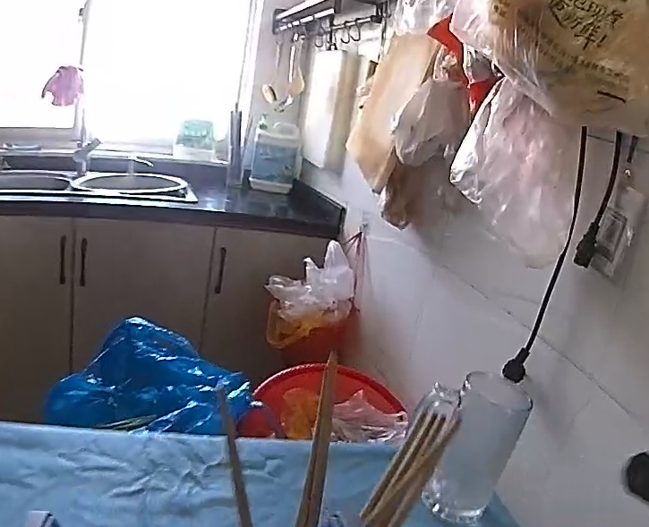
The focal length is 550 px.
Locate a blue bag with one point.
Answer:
[146,383]

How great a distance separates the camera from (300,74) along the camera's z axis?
1.77m

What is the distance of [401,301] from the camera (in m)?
1.18

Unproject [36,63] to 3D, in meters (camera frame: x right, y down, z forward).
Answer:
(-0.961, -0.765, 1.689)

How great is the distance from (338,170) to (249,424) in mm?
926

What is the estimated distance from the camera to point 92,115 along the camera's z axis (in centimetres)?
180.5

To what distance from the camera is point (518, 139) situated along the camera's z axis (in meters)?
0.73

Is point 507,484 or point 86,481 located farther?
point 507,484

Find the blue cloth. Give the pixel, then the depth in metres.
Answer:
(111, 518), 0.428 metres

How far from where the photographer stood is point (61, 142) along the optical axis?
1.79m

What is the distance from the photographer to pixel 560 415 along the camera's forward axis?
70.2 centimetres

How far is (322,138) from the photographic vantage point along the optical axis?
1.62 meters

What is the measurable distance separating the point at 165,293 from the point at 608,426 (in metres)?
1.14

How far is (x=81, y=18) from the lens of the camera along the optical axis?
1.70 meters

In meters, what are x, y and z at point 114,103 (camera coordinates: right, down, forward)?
(-0.712, -0.601, 1.820)

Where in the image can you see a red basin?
[333,401]

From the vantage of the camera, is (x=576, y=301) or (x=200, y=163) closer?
(x=576, y=301)

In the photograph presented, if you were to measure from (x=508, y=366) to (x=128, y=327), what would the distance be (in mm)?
651

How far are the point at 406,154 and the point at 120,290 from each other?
83.5cm

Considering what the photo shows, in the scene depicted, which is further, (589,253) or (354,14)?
(354,14)
